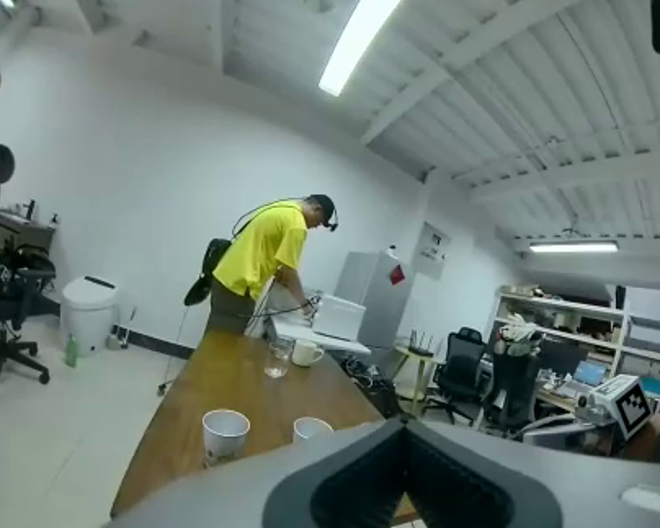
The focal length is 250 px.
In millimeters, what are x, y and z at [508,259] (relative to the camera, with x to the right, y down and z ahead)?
(2900, -154, 3354)

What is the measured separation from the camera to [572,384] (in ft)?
4.710

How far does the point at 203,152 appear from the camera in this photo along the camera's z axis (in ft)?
7.584

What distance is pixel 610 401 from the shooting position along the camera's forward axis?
0.146m

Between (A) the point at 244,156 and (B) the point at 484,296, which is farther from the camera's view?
(B) the point at 484,296

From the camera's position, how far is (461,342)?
2632mm

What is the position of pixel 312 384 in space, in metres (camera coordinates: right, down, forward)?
(-0.075, 0.419, 0.819)

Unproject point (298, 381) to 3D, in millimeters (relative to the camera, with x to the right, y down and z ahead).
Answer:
(-126, 404, 821)

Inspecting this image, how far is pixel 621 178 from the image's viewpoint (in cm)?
109.7

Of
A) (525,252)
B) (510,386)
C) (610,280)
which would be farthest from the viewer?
(525,252)

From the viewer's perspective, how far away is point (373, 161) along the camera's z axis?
109.81 inches

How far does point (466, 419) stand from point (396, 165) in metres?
3.286

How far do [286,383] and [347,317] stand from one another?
0.888 m

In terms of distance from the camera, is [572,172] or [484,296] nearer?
[572,172]

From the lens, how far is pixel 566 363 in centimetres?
171.7

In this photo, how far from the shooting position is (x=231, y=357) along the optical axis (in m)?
0.870

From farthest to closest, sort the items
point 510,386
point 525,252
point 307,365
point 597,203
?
point 525,252
point 597,203
point 510,386
point 307,365

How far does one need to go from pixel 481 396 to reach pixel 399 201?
2.492 m

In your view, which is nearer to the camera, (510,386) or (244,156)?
(510,386)

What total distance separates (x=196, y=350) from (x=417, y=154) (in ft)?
9.921

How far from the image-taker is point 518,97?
4.572 feet

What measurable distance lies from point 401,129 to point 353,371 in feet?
8.384

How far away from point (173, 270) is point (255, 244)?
4.204 feet
